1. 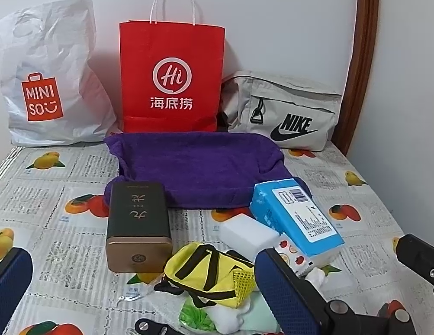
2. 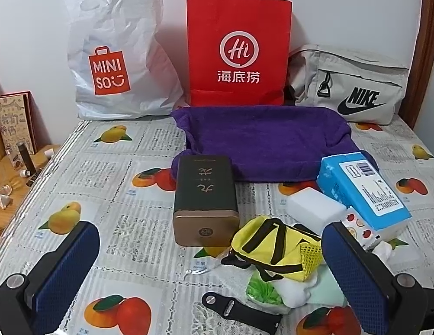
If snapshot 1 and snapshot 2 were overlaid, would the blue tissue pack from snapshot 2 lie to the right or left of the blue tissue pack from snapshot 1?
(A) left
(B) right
B
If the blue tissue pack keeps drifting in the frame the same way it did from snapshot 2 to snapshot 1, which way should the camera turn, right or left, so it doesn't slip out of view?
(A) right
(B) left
B
